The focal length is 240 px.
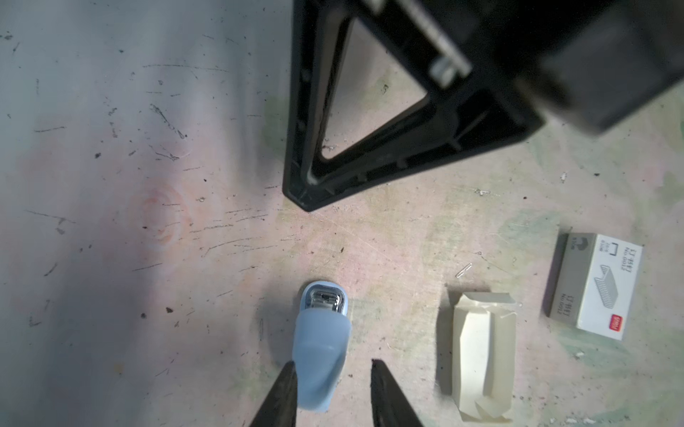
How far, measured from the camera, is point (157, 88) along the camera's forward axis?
0.484 ft

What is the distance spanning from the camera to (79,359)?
0.473 feet

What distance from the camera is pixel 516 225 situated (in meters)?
0.157

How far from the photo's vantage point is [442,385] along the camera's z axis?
15.4cm

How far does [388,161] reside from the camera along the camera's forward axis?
81 mm

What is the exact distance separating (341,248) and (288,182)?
6.4 cm

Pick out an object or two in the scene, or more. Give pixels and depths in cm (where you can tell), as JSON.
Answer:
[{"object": "cream cardboard tray", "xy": [481, 355], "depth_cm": 15.3}, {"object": "light-blue stapler", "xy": [321, 343]}, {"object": "small printed box", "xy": [596, 285], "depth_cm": 14.2}]

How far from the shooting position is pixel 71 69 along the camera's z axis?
14.5 centimetres

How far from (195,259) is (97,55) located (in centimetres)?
13.0

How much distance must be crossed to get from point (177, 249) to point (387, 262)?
130 mm

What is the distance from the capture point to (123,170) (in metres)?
0.146

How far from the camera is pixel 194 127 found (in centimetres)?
14.8

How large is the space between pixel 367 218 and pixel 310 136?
8.2cm

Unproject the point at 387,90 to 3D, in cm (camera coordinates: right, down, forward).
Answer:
(3.5, -8.5, 15.3)

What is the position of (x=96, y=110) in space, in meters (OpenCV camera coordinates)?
(-0.143, -0.070, 0.146)
